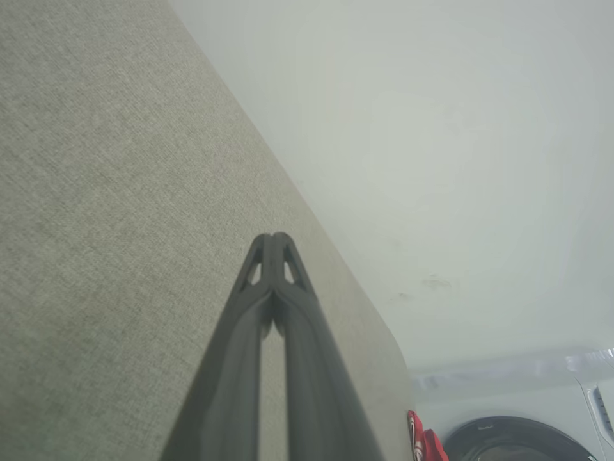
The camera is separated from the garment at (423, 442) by 0.52 metres.
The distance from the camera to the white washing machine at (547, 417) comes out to 0.96 metres.
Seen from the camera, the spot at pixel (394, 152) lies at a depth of 0.66 metres.
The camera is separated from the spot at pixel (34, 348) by 0.12 metres.
